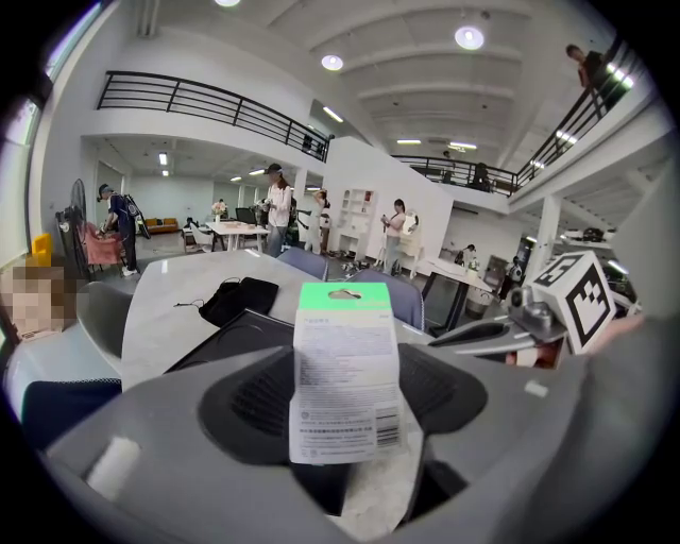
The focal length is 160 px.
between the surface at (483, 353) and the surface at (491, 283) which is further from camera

surface at (491, 283)

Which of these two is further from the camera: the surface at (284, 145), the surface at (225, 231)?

surface at (284, 145)

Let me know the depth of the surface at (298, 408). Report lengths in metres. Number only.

0.07

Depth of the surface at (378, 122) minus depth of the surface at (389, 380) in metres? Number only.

3.52

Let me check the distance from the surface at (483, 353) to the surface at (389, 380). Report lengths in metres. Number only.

0.09

